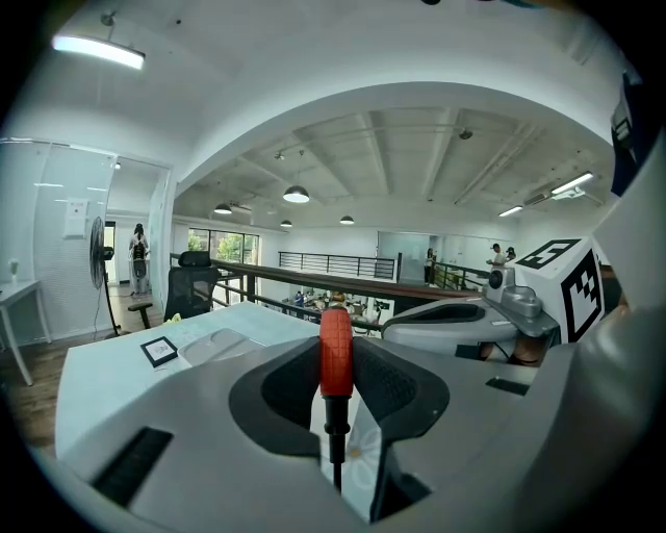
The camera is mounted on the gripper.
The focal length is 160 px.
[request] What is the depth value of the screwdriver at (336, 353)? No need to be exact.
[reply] About 0.1 metres.
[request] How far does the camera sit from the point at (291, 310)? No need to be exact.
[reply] About 1.0 metres.
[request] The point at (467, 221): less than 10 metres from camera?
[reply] Yes.
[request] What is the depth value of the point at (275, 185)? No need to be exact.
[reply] About 4.9 metres.
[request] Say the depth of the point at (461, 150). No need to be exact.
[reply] About 2.5 metres.
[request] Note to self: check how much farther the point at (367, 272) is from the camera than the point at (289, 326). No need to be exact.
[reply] About 5.3 metres.
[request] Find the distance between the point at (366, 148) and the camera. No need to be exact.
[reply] About 3.2 metres.
